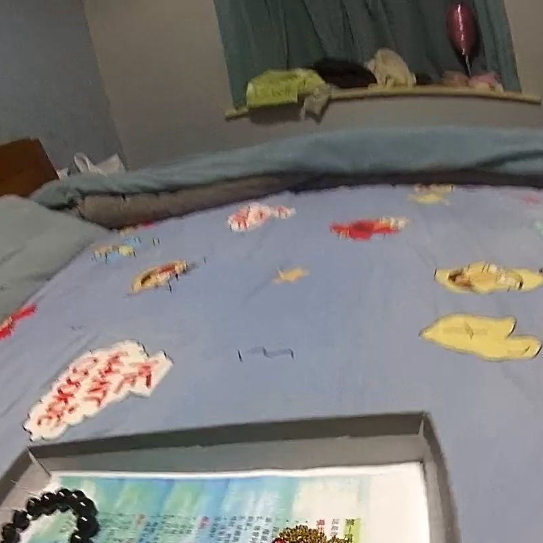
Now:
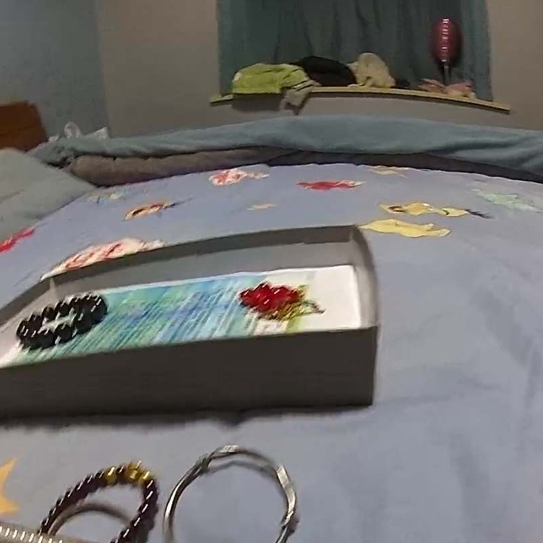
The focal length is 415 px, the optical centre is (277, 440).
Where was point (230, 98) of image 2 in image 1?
[245, 112]
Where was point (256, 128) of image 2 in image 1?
[274, 152]
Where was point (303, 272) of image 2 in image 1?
[352, 478]
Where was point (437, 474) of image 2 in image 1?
out of view
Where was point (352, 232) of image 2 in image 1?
[424, 421]
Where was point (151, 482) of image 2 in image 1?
out of view
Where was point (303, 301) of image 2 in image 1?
out of view
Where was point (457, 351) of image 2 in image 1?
out of view
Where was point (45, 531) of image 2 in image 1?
out of view
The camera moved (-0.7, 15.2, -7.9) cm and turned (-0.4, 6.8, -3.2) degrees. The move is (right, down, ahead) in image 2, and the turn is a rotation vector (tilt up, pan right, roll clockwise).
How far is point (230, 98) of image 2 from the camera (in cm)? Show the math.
Match in image 1: (245, 112)
Lens distortion: too large to triangulate
Depth by eye ≈ 166.7 cm
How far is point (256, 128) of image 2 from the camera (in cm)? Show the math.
Match in image 1: (274, 152)
Lens distortion: too large to triangulate
Depth by eye ≈ 94.7 cm
